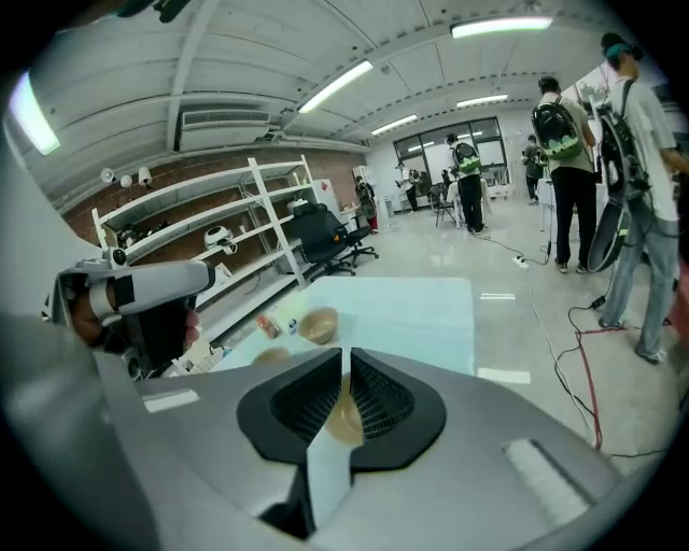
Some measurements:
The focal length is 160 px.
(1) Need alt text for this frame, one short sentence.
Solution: Fisheye view over a gripper facing a table with bowls in a busy workroom.
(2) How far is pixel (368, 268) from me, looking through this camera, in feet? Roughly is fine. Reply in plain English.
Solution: Estimated at 8 ft.
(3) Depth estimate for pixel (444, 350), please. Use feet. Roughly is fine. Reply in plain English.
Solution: Its depth is about 1 ft.
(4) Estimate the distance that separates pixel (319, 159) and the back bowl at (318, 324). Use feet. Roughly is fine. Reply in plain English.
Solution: Just about 14 ft.
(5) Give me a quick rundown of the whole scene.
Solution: A gripper is in the foreground, pointed at a pale blue table with bowls and a few small items on it. Behind it is a large room with white shelving and black office chairs on the left. Several people stand on the right and toward the back, some wearing backpacks, with cables running across the floor.
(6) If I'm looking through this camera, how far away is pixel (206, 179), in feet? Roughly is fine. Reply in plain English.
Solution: It's about 5 ft away.
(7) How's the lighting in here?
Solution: Bright, from ceiling strip lights.
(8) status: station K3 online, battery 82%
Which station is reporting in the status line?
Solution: K3
